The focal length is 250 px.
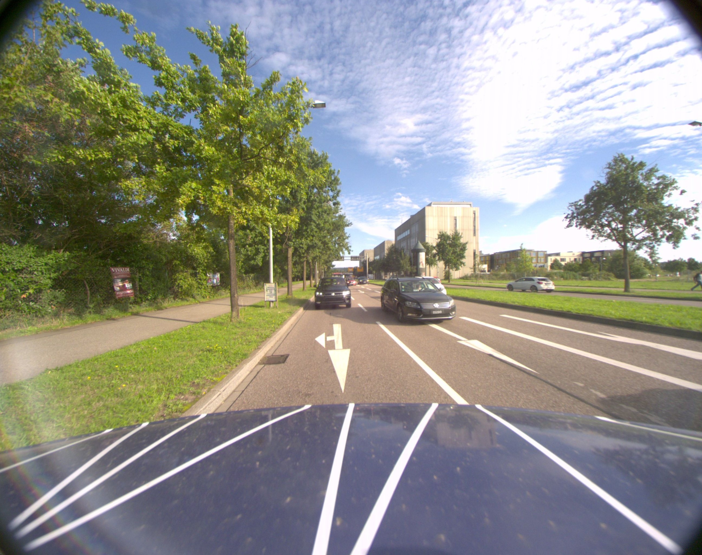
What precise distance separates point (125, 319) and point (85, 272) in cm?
198

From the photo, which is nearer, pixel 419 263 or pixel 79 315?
pixel 79 315

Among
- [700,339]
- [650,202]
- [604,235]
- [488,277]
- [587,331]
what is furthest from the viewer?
[488,277]

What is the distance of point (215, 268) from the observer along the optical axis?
1778cm

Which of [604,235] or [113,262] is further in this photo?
[604,235]

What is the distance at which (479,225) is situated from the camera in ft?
261

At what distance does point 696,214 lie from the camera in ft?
55.9

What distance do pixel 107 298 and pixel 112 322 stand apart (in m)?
1.15

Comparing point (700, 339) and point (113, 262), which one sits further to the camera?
point (113, 262)

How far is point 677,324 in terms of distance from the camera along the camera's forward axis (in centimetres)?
614

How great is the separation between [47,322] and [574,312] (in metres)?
16.2

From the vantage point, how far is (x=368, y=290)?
96.2ft

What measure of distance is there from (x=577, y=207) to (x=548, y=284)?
649cm

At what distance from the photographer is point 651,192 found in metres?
17.1

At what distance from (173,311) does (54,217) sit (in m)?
5.28

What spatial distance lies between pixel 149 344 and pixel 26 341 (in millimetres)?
3191

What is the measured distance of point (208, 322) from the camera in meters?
8.84

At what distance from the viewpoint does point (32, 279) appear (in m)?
6.70

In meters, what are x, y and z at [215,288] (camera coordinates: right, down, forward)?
(-9.45, 0.56, 17.01)

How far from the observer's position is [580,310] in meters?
8.77

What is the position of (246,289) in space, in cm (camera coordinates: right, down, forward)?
(-986, 88, 2300)

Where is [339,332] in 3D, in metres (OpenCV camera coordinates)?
(-0.41, 1.61, 7.60)

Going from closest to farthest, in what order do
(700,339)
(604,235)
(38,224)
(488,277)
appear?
(700,339) → (38,224) → (604,235) → (488,277)
